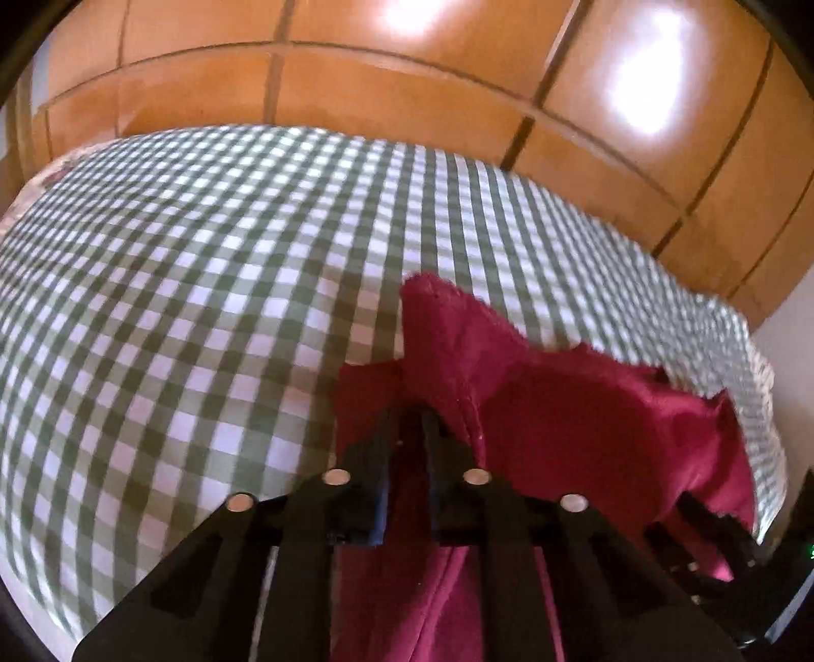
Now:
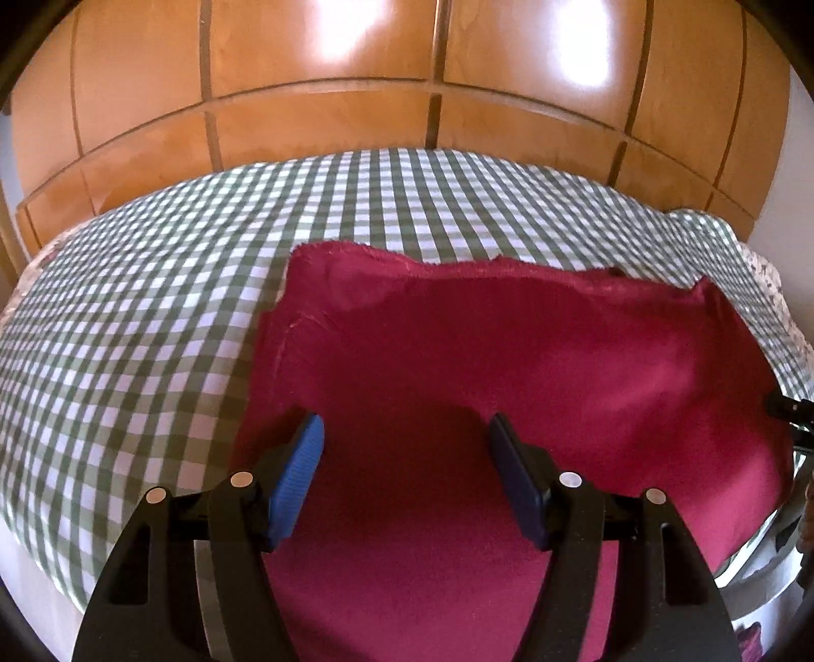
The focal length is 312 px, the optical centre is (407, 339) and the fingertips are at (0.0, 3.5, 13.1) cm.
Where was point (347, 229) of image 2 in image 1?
[428, 256]
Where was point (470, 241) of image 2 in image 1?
[551, 309]
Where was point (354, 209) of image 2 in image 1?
[433, 228]
